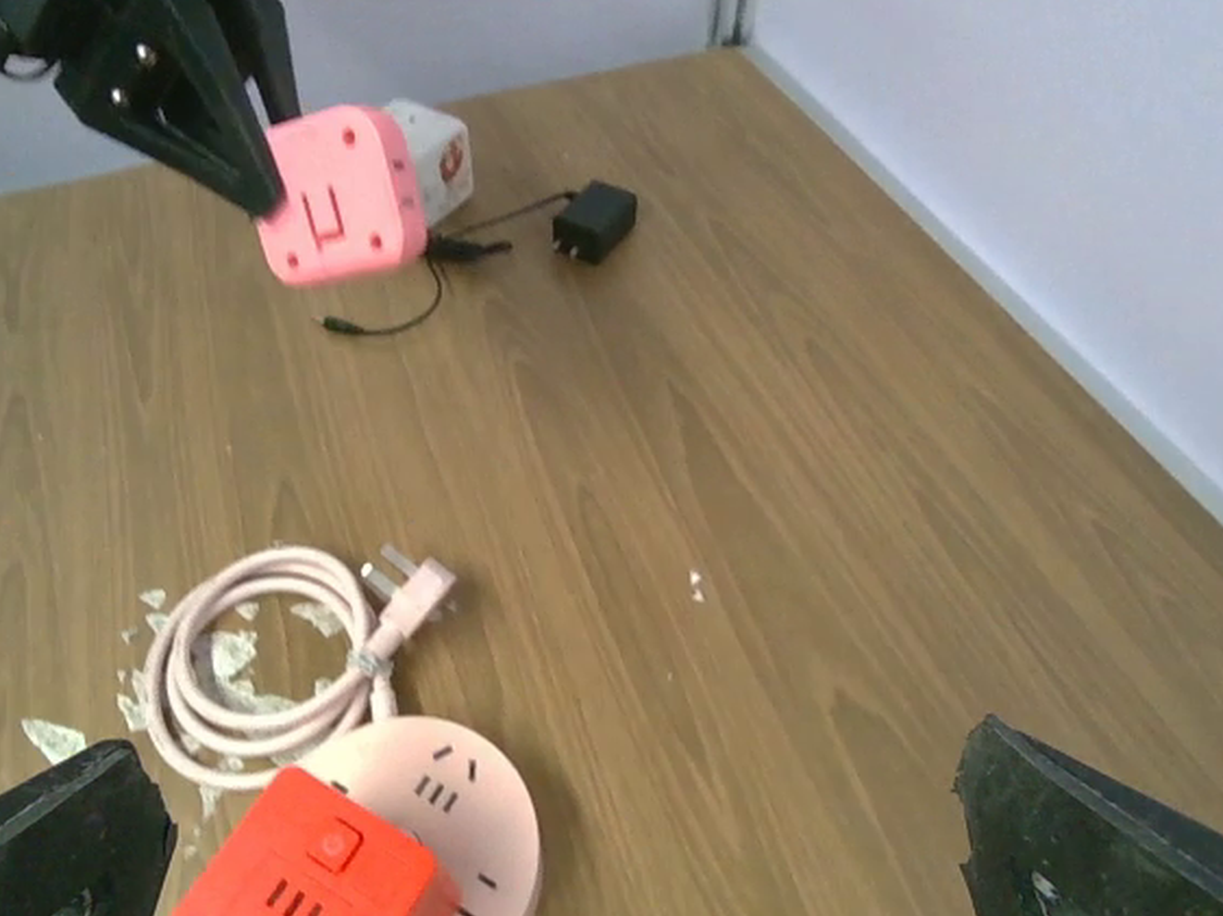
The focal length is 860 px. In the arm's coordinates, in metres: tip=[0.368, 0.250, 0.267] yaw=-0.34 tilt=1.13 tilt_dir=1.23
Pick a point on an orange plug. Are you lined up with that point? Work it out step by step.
Orange plug: at (320, 912)
Going straight down, the gripper lands: below the picture
Error right in the picture ≈ -0.067 m
Error up in the picture ≈ 0.022 m
Picture right, in the arm's axes = (cos(yaw), sin(yaw)) = (cos(-0.34), sin(-0.34)) = (0.943, -0.333)
Picture up, in the arm's axes = (-sin(yaw), cos(yaw)) = (0.333, 0.943)
Move = error right × picture right + error up × picture up = -0.067 × (0.943, -0.333) + 0.022 × (0.333, 0.943) = (-0.056, 0.043) m
Goal = tip + move = (0.368, 0.250) + (-0.056, 0.043) = (0.312, 0.293) m
Distance to move = √((-0.056)² + 0.043²) = 0.071 m
Lined up (within 0.02 m)? 0.071 ≥ 0.02, so no
